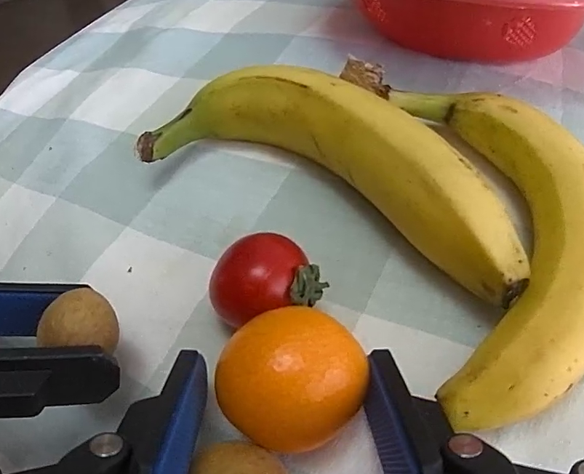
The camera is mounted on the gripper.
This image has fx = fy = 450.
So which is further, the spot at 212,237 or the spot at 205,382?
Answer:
the spot at 212,237
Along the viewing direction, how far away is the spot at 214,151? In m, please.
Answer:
0.204 m
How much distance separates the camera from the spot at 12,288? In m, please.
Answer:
0.122 m
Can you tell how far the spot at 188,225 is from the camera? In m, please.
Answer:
0.178 m
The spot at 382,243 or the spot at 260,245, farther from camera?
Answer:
the spot at 382,243
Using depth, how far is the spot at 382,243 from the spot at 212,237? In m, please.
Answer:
0.065 m
